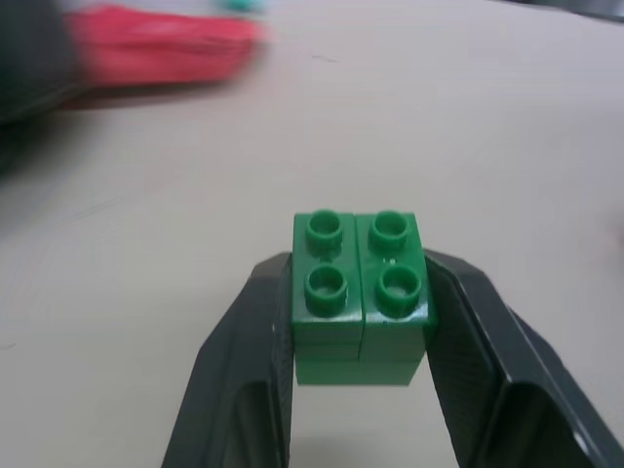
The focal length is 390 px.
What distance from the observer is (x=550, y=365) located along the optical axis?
60mm

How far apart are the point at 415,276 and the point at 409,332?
0.012m

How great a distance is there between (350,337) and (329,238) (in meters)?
0.022

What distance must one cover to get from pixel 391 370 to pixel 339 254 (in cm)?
3.2

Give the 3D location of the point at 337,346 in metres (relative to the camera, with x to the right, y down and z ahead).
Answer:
(0.006, 0.024, 0.084)

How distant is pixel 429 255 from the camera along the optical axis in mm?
87

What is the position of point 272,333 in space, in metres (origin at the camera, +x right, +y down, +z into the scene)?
(-0.007, 0.017, 0.065)

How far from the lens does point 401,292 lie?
0.267ft

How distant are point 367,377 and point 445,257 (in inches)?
1.38

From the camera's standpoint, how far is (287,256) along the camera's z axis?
0.288 ft

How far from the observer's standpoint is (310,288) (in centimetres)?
7.7

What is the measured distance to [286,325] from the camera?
7.7cm

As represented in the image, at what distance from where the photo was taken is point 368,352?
0.086m

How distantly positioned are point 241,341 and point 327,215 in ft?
0.122

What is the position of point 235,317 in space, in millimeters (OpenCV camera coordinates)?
(-14, 15, 68)

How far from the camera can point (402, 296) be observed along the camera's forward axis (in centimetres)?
7.6

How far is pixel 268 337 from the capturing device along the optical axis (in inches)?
2.53
